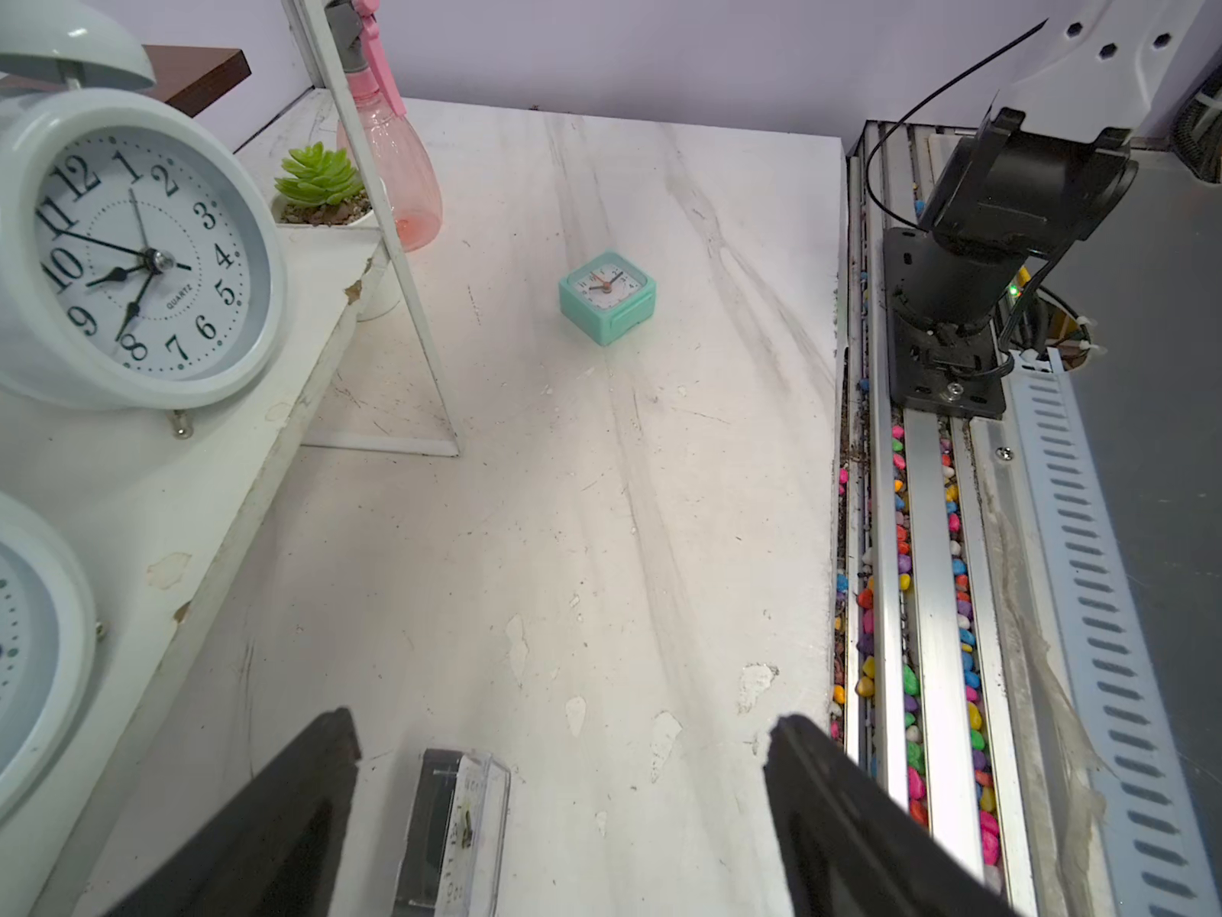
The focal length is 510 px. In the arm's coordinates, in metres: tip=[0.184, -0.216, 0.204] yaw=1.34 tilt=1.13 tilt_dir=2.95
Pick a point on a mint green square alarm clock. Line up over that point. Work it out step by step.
Mint green square alarm clock: pixel (608, 294)
Where the gripper would land: (605, 827)
Gap right in the picture ≈ 0.019 m
Gap up in the picture ≈ 0.335 m
Picture right, in the arm's axes = (cos(yaw), sin(yaw)) = (cos(1.34), sin(1.34)) = (0.229, 0.973)
Picture up, in the arm's axes = (-sin(yaw), cos(yaw)) = (-0.973, 0.229)
Move = gap right * picture right + gap up * picture up = 0.019 * (0.229, 0.973) + 0.335 * (-0.973, 0.229) = (-0.322, 0.095) m
New position = tip + move = (0.184, -0.216) + (-0.322, 0.095) = (-0.138, -0.121) m
Length of the move = sqrt((-0.322)^2 + 0.095^2) = 0.336 m
Lined up before moving (within 0.02 m)? 0.336 >= 0.02, so no
